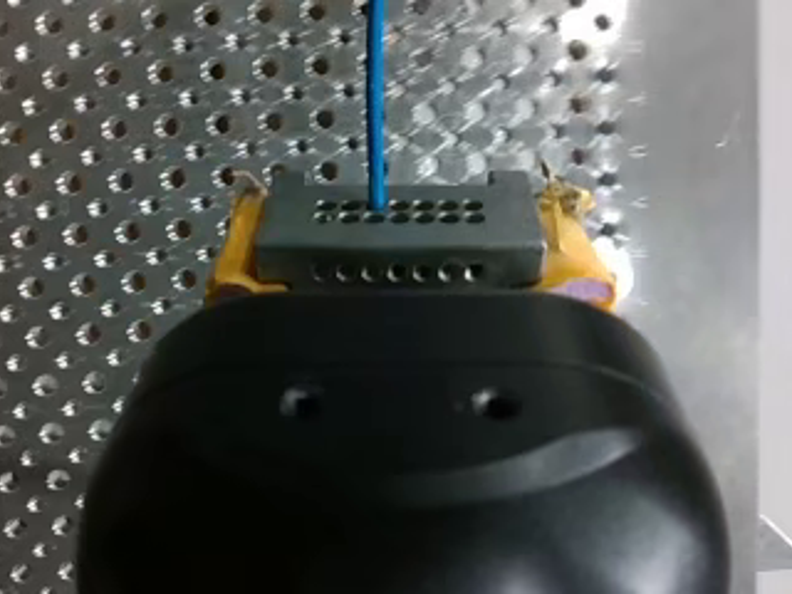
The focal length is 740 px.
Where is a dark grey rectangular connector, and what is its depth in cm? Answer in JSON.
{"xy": [456, 236], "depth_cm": 12.2}
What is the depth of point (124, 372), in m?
0.301
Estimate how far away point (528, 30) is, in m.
0.289
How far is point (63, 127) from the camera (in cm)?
28.9
